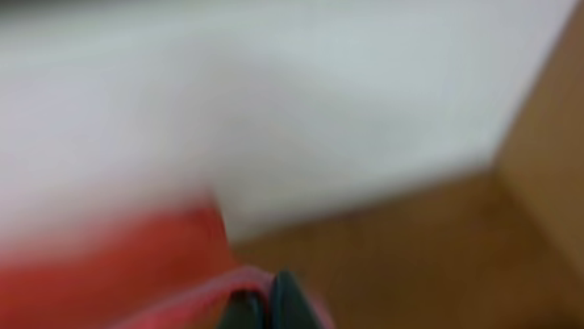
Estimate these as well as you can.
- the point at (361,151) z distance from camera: 632 millimeters
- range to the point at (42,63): 348 millimeters
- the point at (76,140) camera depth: 426 millimeters
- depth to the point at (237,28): 394 millimeters
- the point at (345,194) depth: 668 millimeters
